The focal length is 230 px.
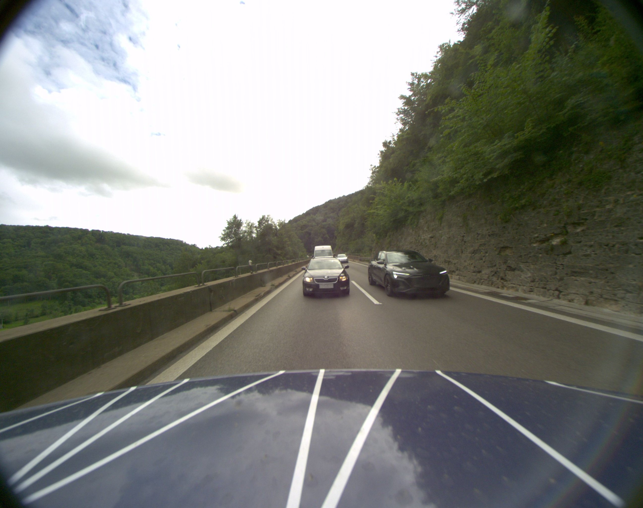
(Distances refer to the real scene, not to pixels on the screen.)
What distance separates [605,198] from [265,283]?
11908 millimetres

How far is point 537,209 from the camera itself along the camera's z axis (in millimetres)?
7235

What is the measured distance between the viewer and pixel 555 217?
6.61m

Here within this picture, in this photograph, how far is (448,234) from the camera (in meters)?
12.3

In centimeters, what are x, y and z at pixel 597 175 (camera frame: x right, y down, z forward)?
(697, -205, 573)

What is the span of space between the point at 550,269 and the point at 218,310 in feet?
31.3

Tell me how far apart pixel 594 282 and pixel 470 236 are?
206 inches

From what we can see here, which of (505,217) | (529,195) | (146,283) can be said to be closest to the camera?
(529,195)

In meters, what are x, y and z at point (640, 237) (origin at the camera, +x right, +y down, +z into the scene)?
(6.61, -0.40, 4.69)

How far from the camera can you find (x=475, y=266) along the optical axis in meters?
9.57

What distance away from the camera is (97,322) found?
332 cm

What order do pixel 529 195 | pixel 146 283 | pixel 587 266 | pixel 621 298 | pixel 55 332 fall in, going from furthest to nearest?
pixel 146 283, pixel 529 195, pixel 587 266, pixel 621 298, pixel 55 332

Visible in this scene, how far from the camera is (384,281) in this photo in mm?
9024

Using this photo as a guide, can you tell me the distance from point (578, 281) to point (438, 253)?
7282mm

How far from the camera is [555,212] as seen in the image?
6647 millimetres

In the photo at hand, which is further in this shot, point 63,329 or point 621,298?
point 621,298

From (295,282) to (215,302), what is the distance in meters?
8.00

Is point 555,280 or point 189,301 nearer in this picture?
point 189,301

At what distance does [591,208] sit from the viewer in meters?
5.73

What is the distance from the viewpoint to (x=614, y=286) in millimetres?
4912

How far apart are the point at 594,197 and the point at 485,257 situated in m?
3.68

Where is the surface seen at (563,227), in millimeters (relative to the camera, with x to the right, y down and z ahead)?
(6723, -810, 6299)

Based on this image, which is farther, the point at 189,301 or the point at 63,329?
the point at 189,301
